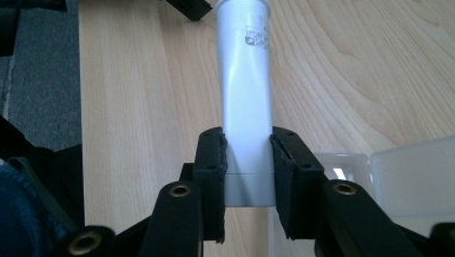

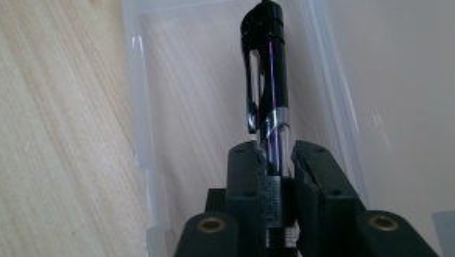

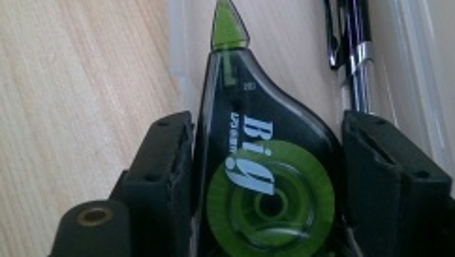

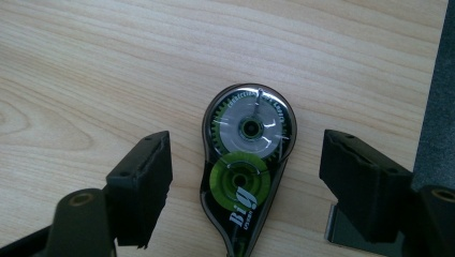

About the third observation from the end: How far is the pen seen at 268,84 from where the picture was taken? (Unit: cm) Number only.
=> 9.6
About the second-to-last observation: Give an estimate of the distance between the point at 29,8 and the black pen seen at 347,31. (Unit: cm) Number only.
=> 11.9
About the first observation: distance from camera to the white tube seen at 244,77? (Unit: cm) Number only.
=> 8.8
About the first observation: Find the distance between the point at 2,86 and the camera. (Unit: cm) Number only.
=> 98.3
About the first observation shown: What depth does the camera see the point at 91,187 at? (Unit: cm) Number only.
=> 19.6
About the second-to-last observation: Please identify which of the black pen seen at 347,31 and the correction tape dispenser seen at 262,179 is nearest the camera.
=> correction tape dispenser
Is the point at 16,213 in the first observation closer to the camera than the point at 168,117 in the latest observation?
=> No
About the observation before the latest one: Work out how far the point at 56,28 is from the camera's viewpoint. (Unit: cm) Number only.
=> 15.3
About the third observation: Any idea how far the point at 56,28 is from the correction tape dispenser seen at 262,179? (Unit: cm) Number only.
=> 10.8
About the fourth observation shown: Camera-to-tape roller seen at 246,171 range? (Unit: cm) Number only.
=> 11.8
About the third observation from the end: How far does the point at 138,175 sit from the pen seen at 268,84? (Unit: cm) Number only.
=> 7.1
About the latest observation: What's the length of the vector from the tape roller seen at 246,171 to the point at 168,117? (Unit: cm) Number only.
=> 5.5
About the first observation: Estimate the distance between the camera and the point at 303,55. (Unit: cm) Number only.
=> 24.5
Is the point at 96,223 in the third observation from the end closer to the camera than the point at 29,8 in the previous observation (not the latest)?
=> Yes
